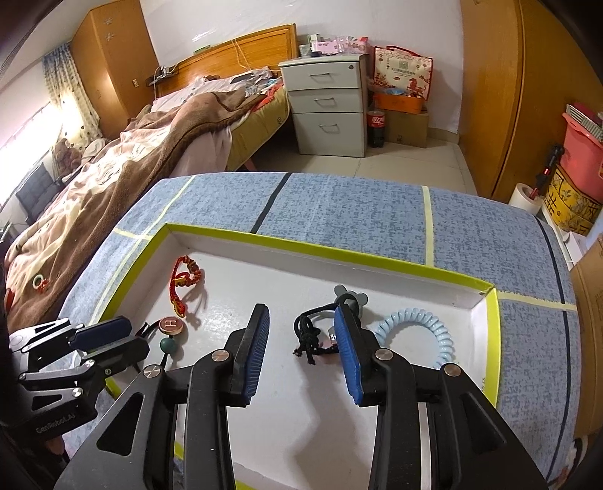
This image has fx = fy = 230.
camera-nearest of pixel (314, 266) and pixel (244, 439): pixel (244, 439)
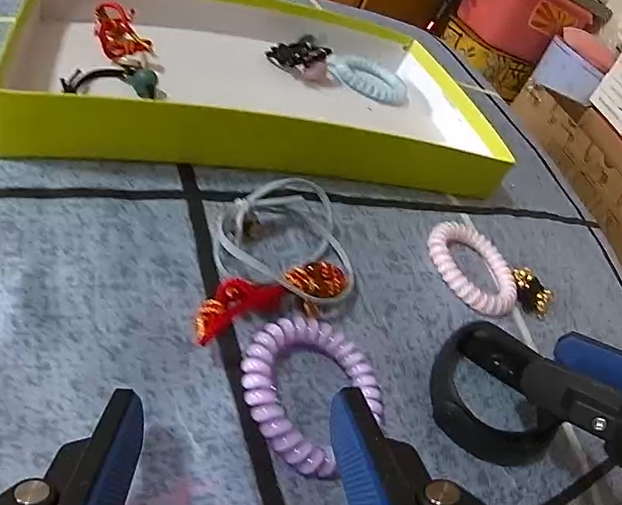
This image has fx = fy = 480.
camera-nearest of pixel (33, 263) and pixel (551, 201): pixel (33, 263)
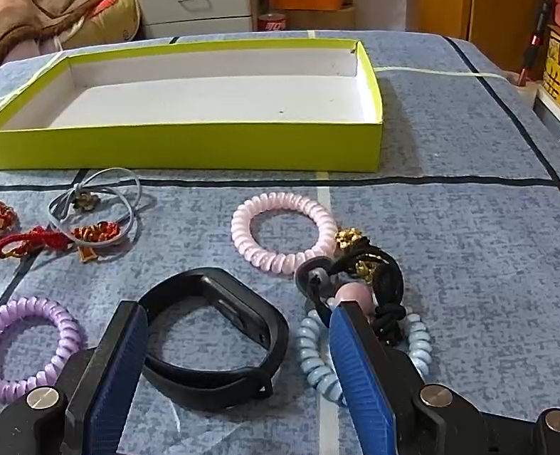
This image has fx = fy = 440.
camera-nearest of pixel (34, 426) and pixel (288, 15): pixel (34, 426)
